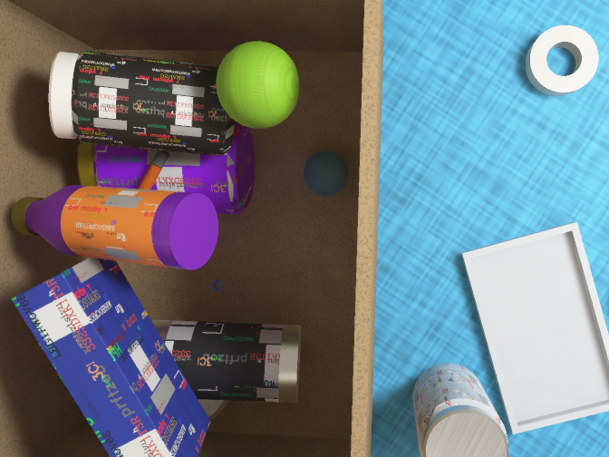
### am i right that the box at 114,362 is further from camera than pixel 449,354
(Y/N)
N

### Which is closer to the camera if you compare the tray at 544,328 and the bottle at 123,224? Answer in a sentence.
Of the tray at 544,328 and the bottle at 123,224, the shallower in depth is the bottle.

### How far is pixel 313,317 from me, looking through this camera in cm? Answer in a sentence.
The distance from the camera to pixel 313,317 is 60.4 cm.

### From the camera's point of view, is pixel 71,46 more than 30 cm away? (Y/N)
Y

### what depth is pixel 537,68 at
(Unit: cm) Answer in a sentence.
Pixel 537,68 lies at roughly 55.4 cm from the camera.

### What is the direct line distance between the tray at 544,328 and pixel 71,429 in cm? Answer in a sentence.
The Euclidean distance from the tray at 544,328 to pixel 71,429 measures 46.8 cm.

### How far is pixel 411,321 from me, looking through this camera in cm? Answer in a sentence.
In camera coordinates, pixel 411,321 has a depth of 59.3 cm.

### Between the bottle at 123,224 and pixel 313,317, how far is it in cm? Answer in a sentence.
Pixel 313,317 and the bottle at 123,224 sit about 24.6 cm from each other.

